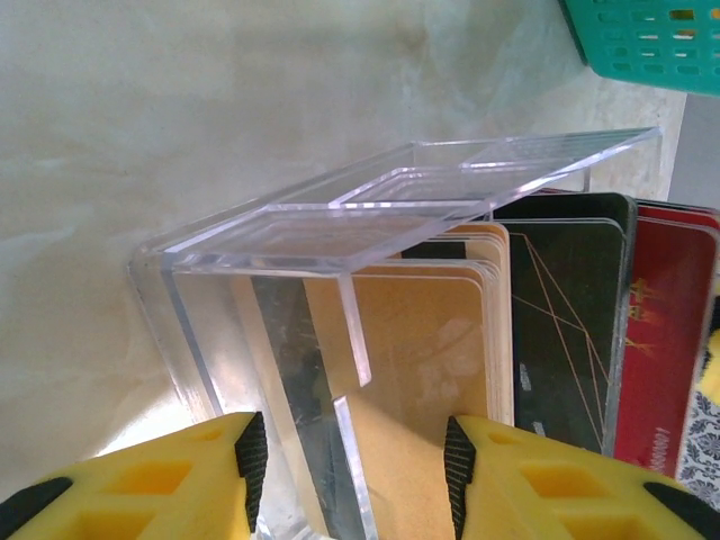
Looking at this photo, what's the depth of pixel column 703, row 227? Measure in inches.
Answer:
approx. 4.1 inches
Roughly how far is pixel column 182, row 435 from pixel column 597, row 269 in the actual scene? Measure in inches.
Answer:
approx. 3.6 inches
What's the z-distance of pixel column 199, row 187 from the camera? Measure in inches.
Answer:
approx. 3.8 inches
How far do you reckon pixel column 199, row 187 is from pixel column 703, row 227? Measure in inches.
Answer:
approx. 4.6 inches
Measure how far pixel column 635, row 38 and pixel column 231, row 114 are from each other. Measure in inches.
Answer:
approx. 7.2 inches
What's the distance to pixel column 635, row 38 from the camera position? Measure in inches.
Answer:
approx. 7.4 inches
